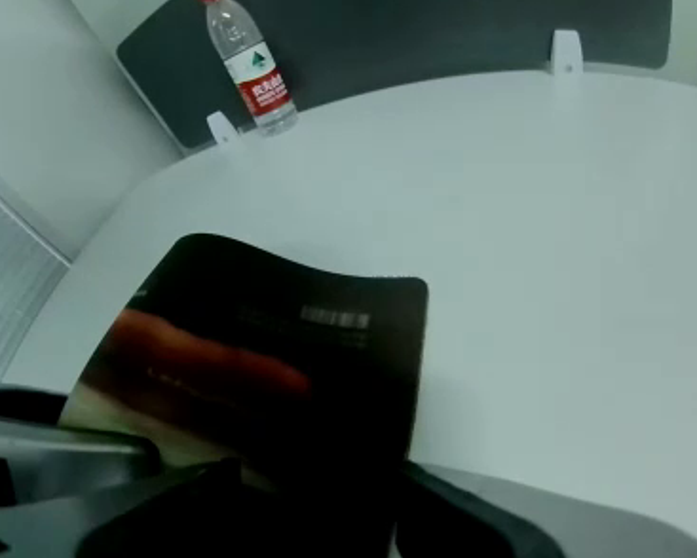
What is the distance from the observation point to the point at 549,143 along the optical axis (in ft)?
0.700

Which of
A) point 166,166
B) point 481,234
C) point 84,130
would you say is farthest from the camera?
point 166,166

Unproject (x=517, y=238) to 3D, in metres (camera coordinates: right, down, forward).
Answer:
(0.101, -0.026, 0.162)

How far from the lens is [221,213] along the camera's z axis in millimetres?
301

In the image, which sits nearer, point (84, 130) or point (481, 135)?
point (481, 135)

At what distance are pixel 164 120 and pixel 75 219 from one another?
1.006ft

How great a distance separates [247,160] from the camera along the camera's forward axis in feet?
1.251

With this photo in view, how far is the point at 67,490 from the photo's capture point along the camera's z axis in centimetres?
5.9

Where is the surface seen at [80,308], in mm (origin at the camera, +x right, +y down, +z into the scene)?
(-377, 29, 303)

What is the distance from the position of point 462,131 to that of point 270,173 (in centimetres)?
20.8

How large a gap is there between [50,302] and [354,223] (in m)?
0.610

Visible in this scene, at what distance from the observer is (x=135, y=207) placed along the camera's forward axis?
47.0 centimetres

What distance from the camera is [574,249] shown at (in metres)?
0.145

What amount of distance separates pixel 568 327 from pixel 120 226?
63.2cm

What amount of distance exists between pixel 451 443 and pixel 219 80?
55.1cm

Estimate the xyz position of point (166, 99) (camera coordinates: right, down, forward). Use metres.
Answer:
(-0.315, -0.338, 0.423)

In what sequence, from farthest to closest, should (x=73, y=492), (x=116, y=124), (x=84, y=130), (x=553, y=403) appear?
1. (x=116, y=124)
2. (x=84, y=130)
3. (x=553, y=403)
4. (x=73, y=492)

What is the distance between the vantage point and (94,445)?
7.1cm

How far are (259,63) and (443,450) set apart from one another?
0.450 metres

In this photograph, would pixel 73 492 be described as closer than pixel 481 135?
Yes

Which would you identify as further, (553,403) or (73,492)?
(553,403)

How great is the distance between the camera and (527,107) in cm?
26.2

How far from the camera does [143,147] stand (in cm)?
64.2
